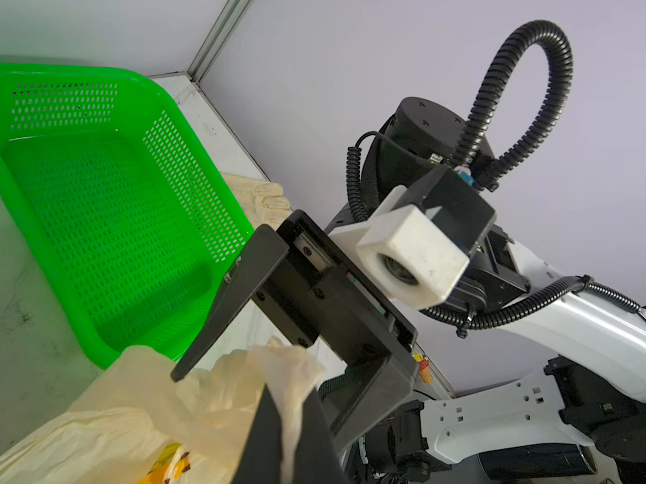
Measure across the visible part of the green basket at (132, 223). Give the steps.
True size ~ 26.4 cm
Edges: (26, 240), (201, 146)
Size in pixels = sqrt((201 - 26)**2 + (240 - 146)**2) = 199 px
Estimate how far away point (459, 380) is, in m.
0.81
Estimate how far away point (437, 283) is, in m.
0.12
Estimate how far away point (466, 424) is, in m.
0.43
